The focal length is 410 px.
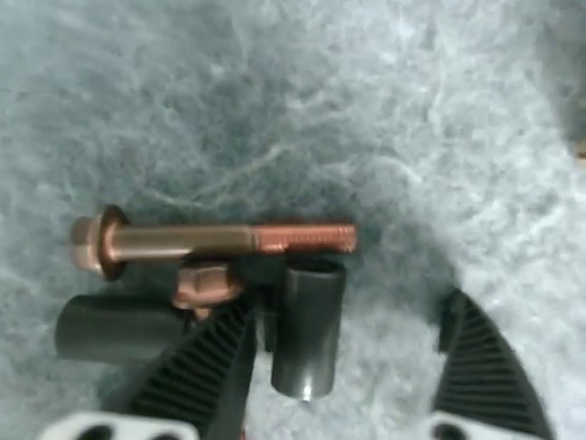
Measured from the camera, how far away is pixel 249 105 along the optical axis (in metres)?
0.113

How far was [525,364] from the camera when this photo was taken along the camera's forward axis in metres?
0.118

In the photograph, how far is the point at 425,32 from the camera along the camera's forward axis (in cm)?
11.0

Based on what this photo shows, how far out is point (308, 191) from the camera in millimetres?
115

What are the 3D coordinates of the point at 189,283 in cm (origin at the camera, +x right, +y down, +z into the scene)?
(-3.0, 1.6, 10.7)

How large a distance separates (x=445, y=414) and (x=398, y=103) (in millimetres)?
76

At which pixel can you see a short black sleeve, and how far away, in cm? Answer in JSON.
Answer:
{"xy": [309, 324], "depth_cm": 10.6}

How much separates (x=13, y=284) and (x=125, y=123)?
58mm

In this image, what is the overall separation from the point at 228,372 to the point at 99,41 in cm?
9.3

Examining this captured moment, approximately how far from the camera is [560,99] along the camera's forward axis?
0.111 meters

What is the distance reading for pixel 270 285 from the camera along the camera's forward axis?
11.8 cm

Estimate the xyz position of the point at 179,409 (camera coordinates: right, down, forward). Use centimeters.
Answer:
(-2.4, 3.6, 8.0)

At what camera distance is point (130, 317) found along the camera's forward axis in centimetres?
10.9

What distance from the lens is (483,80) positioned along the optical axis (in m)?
0.111

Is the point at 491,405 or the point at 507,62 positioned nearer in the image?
the point at 491,405

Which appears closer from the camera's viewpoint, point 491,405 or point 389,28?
point 491,405

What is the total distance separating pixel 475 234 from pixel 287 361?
62mm

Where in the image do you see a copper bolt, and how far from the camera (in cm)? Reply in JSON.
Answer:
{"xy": [211, 240], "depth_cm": 11.0}
